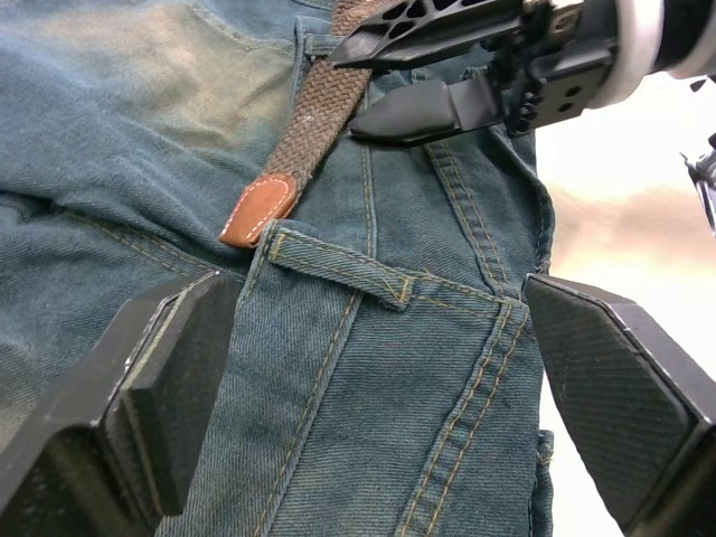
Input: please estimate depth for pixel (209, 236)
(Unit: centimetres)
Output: 17 centimetres
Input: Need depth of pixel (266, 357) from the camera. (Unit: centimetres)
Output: 15 centimetres
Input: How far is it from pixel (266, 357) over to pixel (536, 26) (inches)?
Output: 6 inches
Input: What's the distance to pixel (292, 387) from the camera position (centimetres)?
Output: 15 centimetres
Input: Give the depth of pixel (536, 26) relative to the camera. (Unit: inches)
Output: 6 inches
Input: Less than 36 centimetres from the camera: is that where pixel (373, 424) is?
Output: yes
